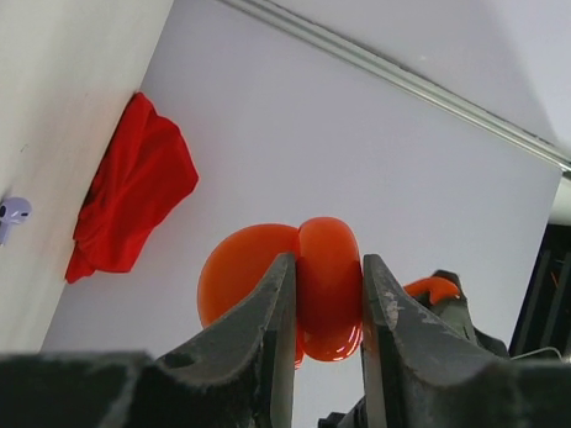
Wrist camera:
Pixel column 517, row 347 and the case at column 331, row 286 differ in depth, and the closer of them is the case at column 331, row 286.
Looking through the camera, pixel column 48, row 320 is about 0.718m away.
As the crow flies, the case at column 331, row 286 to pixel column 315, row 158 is 0.779m.
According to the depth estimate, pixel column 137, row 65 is 0.622m from the camera.
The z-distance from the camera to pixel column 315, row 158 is 0.904m.
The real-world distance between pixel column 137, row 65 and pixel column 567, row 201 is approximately 1.809m.
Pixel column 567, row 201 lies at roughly 1.839m from the camera.
